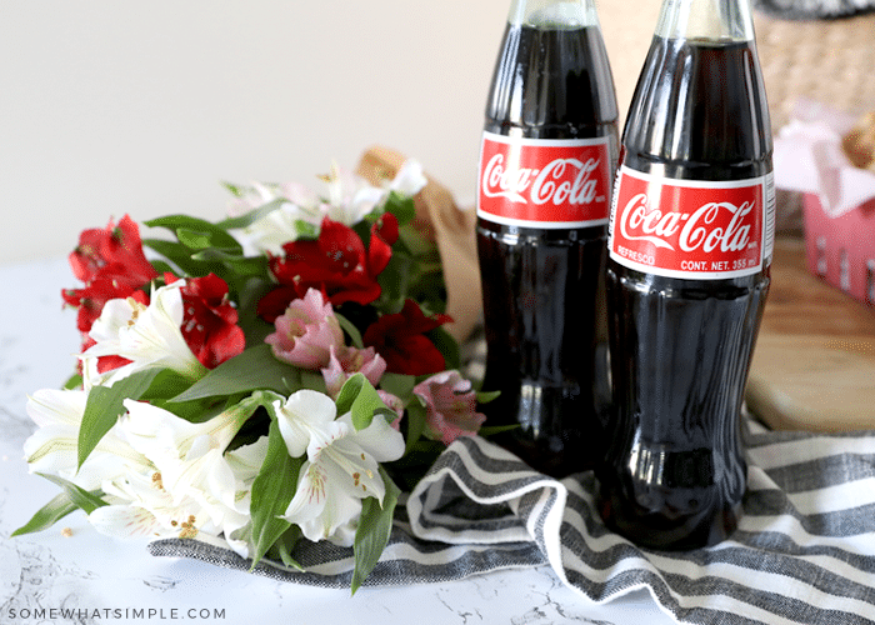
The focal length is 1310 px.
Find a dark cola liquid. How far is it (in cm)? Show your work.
Pixel: (684, 319)
Edges: (665, 548), (703, 45)
Apparent size = √((703 - 665)² + (548 - 45)²) = 504 px
Real size ≈ 19.4 cm
Depth = focal length × real size / apparent size = 1310 × 19.4 / 504 = 50.4 cm
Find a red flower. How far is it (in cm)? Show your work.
Pixel: (331, 266)
Edges: (259, 301), (396, 238)
Apparent size = √((396 - 259)² + (301 - 238)²) = 151 px
Real size ≈ 6.5 cm
Depth = focal length × real size / apparent size = 1310 × 6.5 / 151 = 56.4 cm
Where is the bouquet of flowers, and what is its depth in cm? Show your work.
Pixel: (256, 371)
Edges: (31, 469), (444, 289)
Apparent size = √((444 - 31)² + (469 - 289)²) = 451 px
Real size ≈ 17.5 cm
Depth = focal length × real size / apparent size = 1310 × 17.5 / 451 = 50.8 cm
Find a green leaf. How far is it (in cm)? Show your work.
Pixel: (273, 493)
Edges: (254, 566), (275, 419)
Apparent size = √((275 - 254)² + (566 - 419)²) = 148 px
Real size ≈ 5.4 cm
Depth = focal length × real size / apparent size = 1310 × 5.4 / 148 = 47.8 cm
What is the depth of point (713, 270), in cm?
47.6
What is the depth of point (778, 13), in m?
0.740
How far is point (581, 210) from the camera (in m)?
0.526
